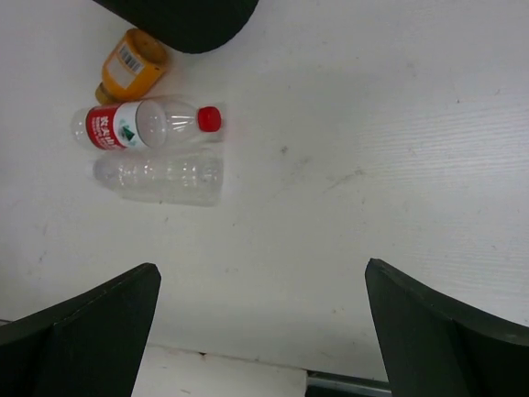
Work out how far left or right the orange bottle located at (x=137, y=63) is from the claw. Round it. Answer: Left by 7 inches
What distance along the pointing axis separates the jaws from the orange bottle located at (x=137, y=63)? Round it. Answer: 15 inches
